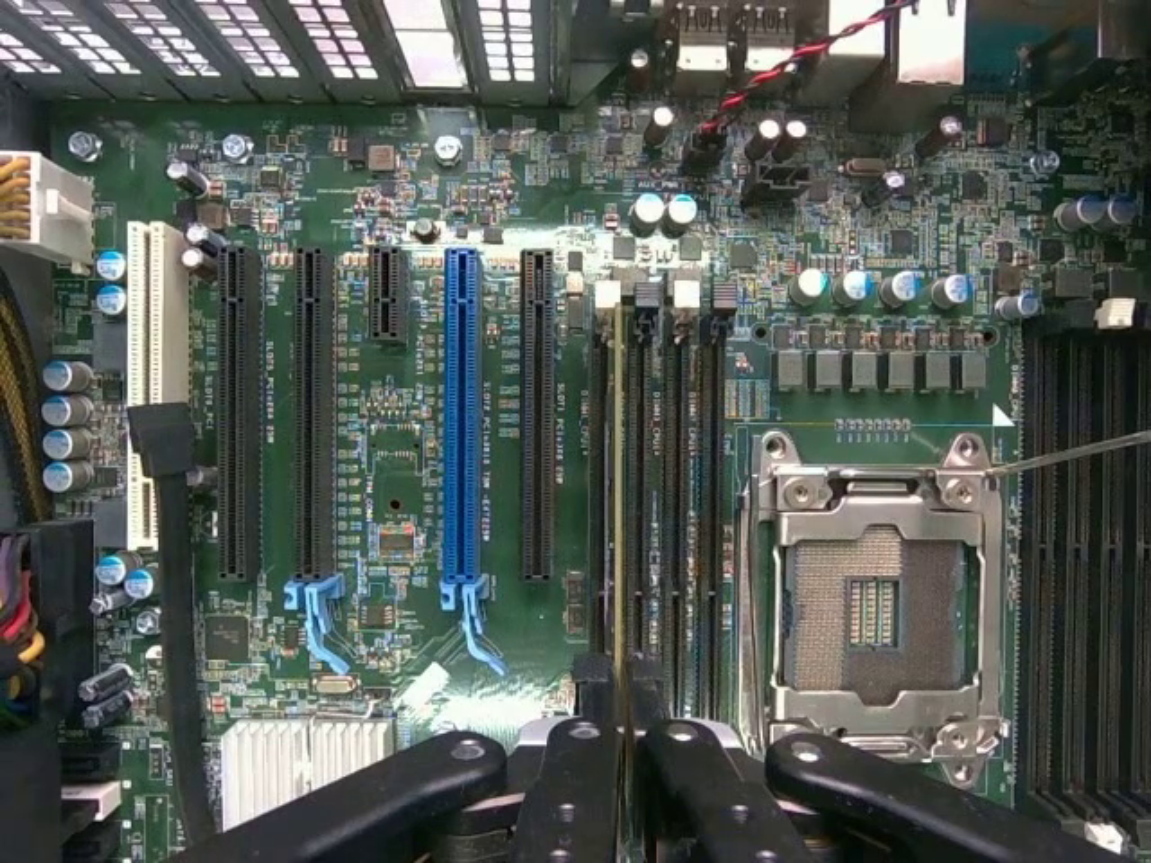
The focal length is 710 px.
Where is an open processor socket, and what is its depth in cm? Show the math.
Pixel: (876, 585)
Edge pixels: (741, 608), (999, 608)
Size in pixels = 999 - 741 = 258 px
Actual size: about 7.4 cm
Distance = focal length * actual size / size in pixels = 710 * 7.4 / 258 = 20.4 cm
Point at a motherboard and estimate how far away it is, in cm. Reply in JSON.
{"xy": [407, 385], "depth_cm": 19.8}
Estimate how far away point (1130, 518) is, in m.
0.202
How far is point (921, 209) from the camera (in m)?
0.202
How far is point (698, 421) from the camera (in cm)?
19.9
